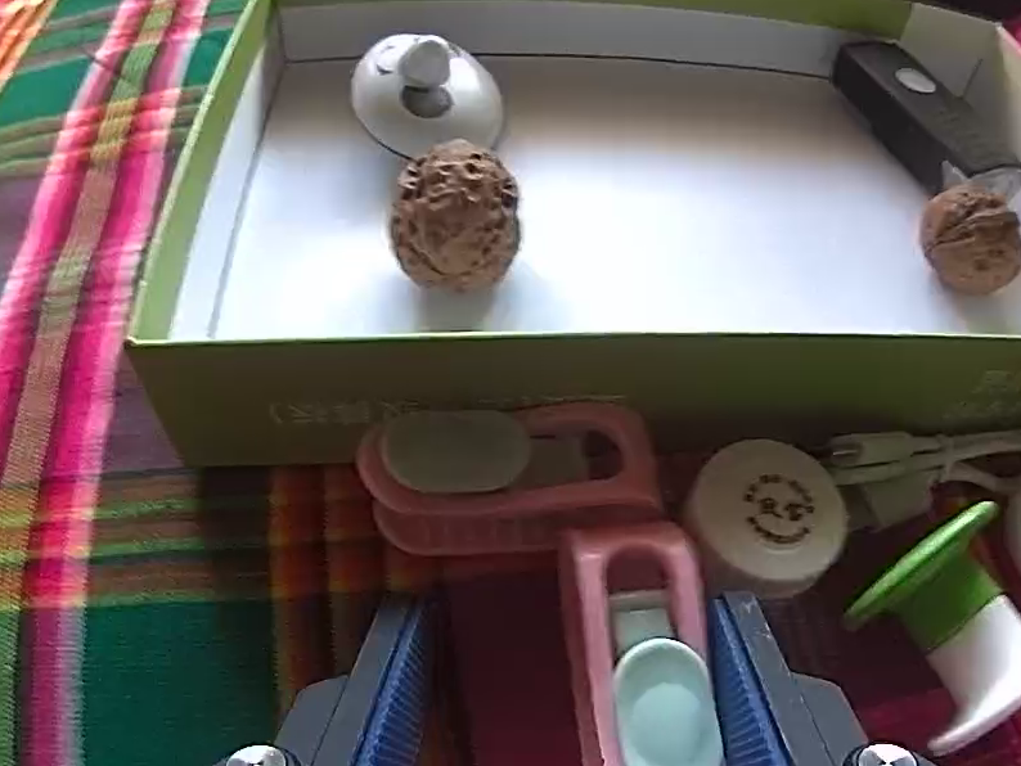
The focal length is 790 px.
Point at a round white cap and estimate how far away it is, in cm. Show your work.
Position in the image: (767, 514)
Edges: (728, 446), (808, 587)
Size in pixels = sqrt((808 - 728)^2 + (587 - 446)^2) = 162 px
Actual size: about 2.7 cm
Distance from the camera = focal length * actual size / size in pixels = 790 * 2.7 / 162 = 13.2 cm
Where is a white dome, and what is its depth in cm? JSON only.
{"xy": [426, 88], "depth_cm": 17.8}
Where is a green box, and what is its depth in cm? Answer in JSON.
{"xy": [629, 373], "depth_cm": 12.4}
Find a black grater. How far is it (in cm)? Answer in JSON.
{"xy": [925, 122], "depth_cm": 19.6}
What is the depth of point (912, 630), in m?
0.117
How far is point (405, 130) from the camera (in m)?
0.176
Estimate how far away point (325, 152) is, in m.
0.189
